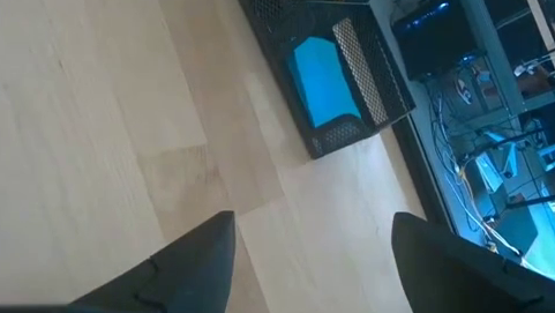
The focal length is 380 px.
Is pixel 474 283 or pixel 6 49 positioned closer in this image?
pixel 474 283

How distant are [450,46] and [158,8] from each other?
302.3 cm

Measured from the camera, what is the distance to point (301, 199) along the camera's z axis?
27.3cm

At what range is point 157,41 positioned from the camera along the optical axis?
0.757 ft

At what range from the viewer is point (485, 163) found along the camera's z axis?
2.86m

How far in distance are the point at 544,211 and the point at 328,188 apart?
13.356 ft

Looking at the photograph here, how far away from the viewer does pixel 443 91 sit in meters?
2.97

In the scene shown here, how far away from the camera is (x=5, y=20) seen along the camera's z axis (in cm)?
17.6

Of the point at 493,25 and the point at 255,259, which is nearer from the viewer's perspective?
the point at 255,259

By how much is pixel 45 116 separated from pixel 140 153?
0.150ft

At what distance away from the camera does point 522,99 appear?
99.16 inches

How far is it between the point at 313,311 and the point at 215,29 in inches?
8.08

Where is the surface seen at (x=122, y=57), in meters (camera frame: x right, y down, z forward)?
(-0.086, -0.055, 0.211)

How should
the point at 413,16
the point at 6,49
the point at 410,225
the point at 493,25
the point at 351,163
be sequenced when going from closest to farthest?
1. the point at 410,225
2. the point at 6,49
3. the point at 351,163
4. the point at 493,25
5. the point at 413,16

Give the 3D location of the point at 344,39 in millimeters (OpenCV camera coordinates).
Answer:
(62, -108, 349)

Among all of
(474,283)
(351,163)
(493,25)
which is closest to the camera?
(474,283)

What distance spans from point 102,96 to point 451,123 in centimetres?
307.1

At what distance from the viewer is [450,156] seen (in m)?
2.77

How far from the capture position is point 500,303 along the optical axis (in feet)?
0.20

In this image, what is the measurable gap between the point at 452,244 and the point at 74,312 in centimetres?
7.2

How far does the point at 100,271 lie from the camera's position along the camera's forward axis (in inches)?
6.63

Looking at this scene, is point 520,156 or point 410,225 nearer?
point 410,225

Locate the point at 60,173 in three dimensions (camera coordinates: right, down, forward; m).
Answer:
(-0.098, 0.008, 0.170)
